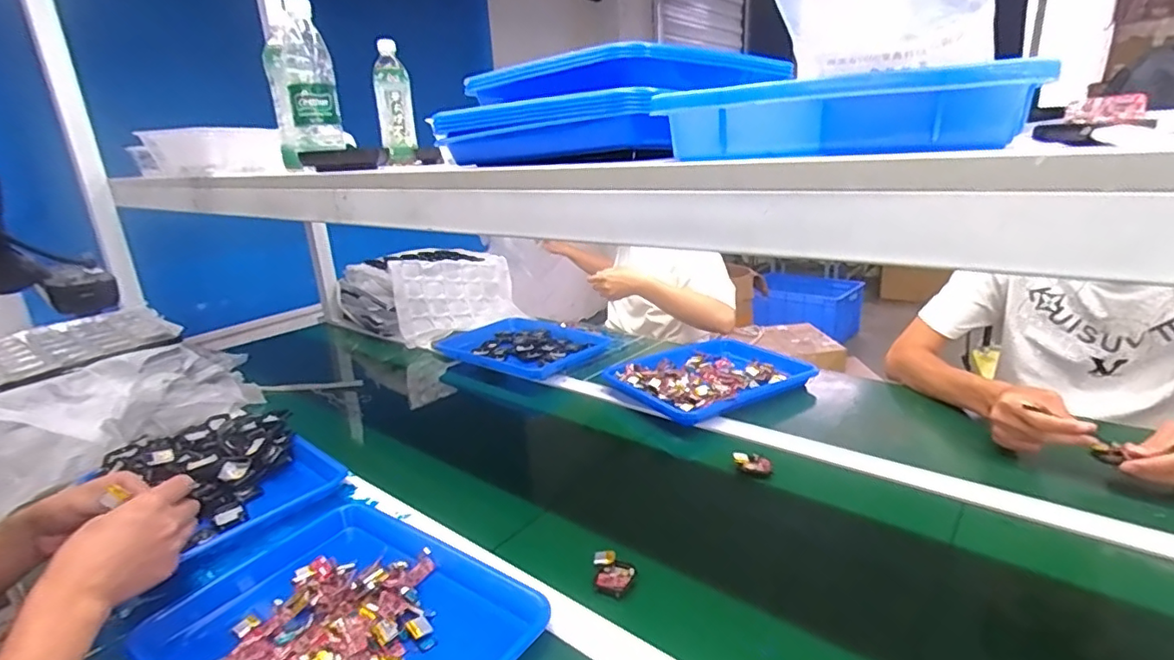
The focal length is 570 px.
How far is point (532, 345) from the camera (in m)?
1.25
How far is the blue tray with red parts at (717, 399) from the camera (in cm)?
104.8
